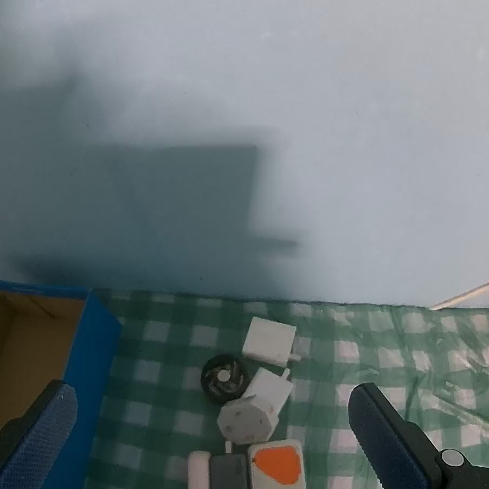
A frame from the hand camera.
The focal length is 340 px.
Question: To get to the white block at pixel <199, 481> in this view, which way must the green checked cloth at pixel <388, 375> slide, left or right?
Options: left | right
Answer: left

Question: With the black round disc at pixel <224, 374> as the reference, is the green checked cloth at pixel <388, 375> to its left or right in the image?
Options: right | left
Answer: right

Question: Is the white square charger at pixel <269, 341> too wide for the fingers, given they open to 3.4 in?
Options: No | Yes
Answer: No

